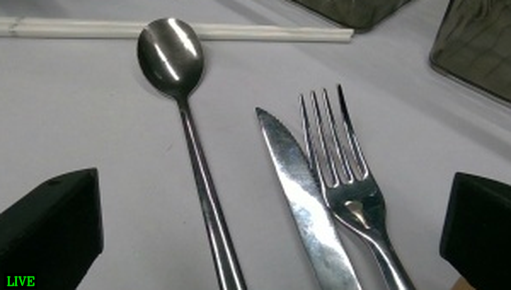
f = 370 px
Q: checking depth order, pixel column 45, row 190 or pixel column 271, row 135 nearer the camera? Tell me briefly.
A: Going with pixel column 45, row 190.
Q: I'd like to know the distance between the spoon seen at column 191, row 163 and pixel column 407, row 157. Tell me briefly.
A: About 94 mm apart.
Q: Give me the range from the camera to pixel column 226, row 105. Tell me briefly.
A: Maybe 188 mm.
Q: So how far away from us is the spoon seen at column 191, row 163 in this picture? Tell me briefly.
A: Depth: 164 mm.
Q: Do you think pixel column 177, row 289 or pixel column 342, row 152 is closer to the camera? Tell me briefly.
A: Pixel column 177, row 289, it seems.
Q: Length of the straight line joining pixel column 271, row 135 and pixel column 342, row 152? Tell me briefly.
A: Straight line: 33 mm.
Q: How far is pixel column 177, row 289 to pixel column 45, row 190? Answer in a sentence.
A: It comes to 72 mm.
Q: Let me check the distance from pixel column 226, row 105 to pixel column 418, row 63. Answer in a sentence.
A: My estimate is 103 mm.
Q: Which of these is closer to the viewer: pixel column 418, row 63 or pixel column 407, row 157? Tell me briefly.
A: pixel column 407, row 157
